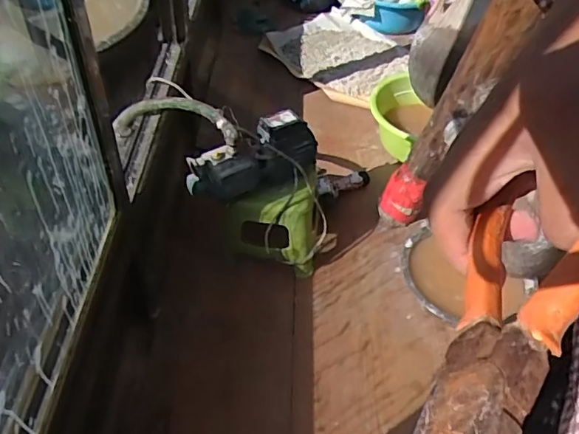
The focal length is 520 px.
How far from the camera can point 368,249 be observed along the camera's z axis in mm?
1734

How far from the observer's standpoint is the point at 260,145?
143.4cm

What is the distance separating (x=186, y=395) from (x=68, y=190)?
0.727 metres

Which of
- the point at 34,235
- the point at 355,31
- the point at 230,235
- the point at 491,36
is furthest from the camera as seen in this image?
the point at 355,31

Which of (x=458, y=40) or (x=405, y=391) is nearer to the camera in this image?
(x=405, y=391)

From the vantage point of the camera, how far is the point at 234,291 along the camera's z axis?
5.061ft

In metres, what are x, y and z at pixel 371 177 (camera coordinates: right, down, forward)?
(0.306, -0.147, 1.930)

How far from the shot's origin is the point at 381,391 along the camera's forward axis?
1383 mm

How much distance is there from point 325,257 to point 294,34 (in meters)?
1.563

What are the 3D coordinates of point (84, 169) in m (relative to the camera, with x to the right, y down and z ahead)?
(-0.377, -0.088, 0.956)

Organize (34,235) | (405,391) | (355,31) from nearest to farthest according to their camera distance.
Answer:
(34,235), (405,391), (355,31)

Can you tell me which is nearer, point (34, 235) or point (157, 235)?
point (34, 235)

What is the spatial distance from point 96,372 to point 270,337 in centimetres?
47.4

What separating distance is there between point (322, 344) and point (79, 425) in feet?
2.093

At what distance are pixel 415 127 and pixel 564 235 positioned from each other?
1.959m

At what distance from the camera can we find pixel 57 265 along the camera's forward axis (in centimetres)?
86.9

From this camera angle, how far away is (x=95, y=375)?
1.338m

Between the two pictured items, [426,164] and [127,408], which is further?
[426,164]

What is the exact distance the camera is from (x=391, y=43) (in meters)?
2.618

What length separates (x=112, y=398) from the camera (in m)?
1.320

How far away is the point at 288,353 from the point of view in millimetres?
1483

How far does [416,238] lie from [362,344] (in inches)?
14.61

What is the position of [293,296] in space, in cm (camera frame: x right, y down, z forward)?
(1.2, 24.0, 157.3)
